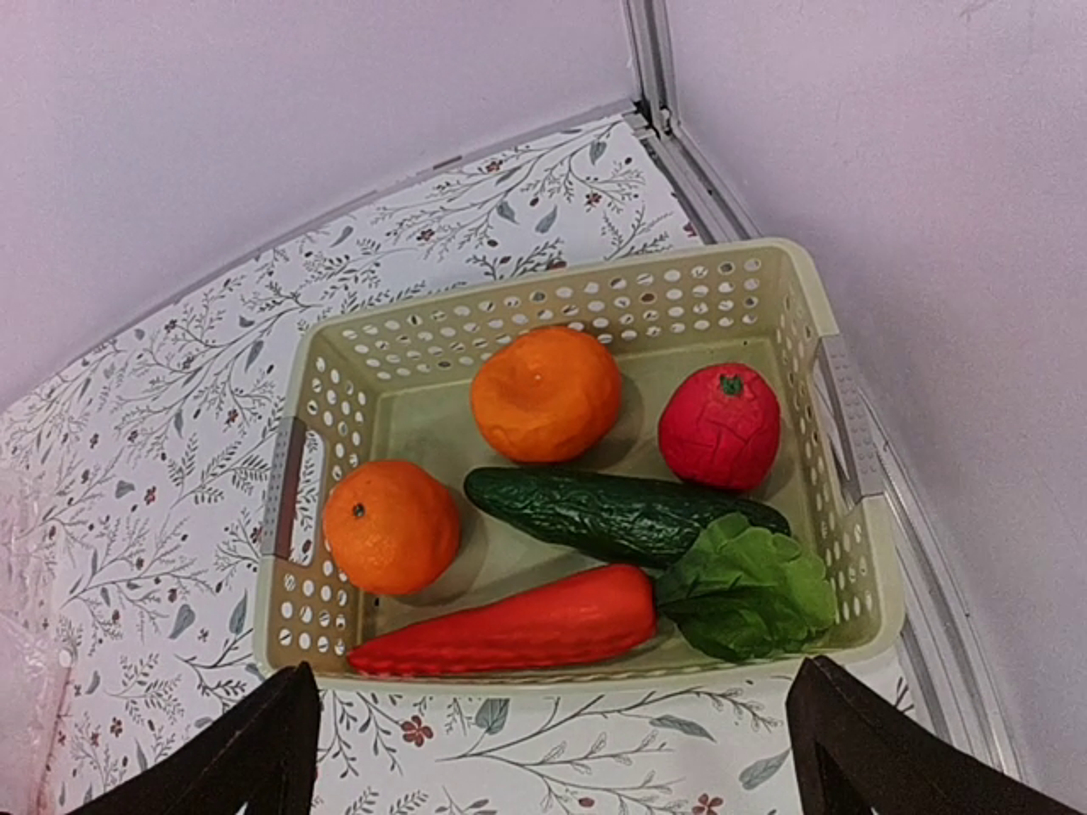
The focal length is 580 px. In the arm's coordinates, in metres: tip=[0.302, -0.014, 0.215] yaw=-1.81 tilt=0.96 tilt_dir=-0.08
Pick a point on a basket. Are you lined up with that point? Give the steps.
Basket: pixel (379, 382)
Going straight down, the gripper lands at: (626, 695)
Error right in the picture ≈ -0.157 m
Error up in the picture ≈ 0.198 m
Picture right, in the arm's axes = (cos(yaw), sin(yaw)) = (cos(-1.81), sin(-1.81)) = (-0.237, -0.972)
Picture up, in the arm's axes = (-sin(yaw), cos(yaw)) = (0.972, -0.237)
Move = error right × picture right + error up × picture up = -0.157 × (-0.237, -0.972) + 0.198 × (0.972, -0.237) = (0.230, 0.106) m
New position = tip + move = (0.302, -0.014) + (0.230, 0.106) = (0.532, 0.092) m
Length of the move = √(0.230² + 0.106²) = 0.253 m
Lined up (within 0.02 m)? 0.253 ≥ 0.02, so no
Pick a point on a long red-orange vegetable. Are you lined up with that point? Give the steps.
Long red-orange vegetable: pixel (583, 618)
Going straight down, the gripper lands at: (626, 695)
Error right in the picture ≈ -0.023 m
Error up in the picture ≈ 0.038 m
Picture right, in the arm's axes = (cos(yaw), sin(yaw)) = (cos(-1.81), sin(-1.81)) = (-0.237, -0.972)
Picture up, in the arm's axes = (-sin(yaw), cos(yaw)) = (0.972, -0.237)
Move = error right × picture right + error up × picture up = -0.023 × (-0.237, -0.972) + 0.038 × (0.972, -0.237) = (0.042, 0.013) m
New position = tip + move = (0.302, -0.014) + (0.042, 0.013) = (0.344, -0.001) m
Length of the move = √(0.042² + 0.013²) = 0.044 m
Lined up (within 0.02 m)? 0.044 ≥ 0.02, so no
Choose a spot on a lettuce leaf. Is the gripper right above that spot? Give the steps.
Lettuce leaf: pixel (744, 595)
Going straight down, the gripper lands at: (626, 695)
Error right in the picture ≈ 0.054 m
Error up in the picture ≈ 0.042 m
Picture right, in the arm's axes = (cos(yaw), sin(yaw)) = (cos(-1.81), sin(-1.81)) = (-0.237, -0.972)
Picture up, in the arm's axes = (-sin(yaw), cos(yaw)) = (0.972, -0.237)
Move = error right × picture right + error up × picture up = 0.054 × (-0.237, -0.972) + 0.042 × (0.972, -0.237) = (0.028, -0.062) m
New position = tip + move = (0.302, -0.014) + (0.028, -0.062) = (0.330, -0.076) m
Length of the move = √(0.028² + (-0.062)²) = 0.068 m
Lined up (within 0.02 m)? 0.068 ≥ 0.02, so no
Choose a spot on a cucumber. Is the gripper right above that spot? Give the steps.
Cucumber: pixel (639, 522)
Going straight down, the gripper lands at: (626, 695)
Error right in the picture ≈ 0.007 m
Error up in the picture ≈ 0.082 m
Picture right, in the arm's axes = (cos(yaw), sin(yaw)) = (cos(-1.81), sin(-1.81)) = (-0.237, -0.972)
Picture up, in the arm's axes = (-sin(yaw), cos(yaw)) = (0.972, -0.237)
Move = error right × picture right + error up × picture up = 0.007 × (-0.237, -0.972) + 0.082 × (0.972, -0.237) = (0.078, -0.026) m
New position = tip + move = (0.302, -0.014) + (0.078, -0.026) = (0.380, -0.040) m
Length of the move = √(0.078² + (-0.026)²) = 0.082 m
Lined up (within 0.02 m)? 0.082 ≥ 0.02, so no
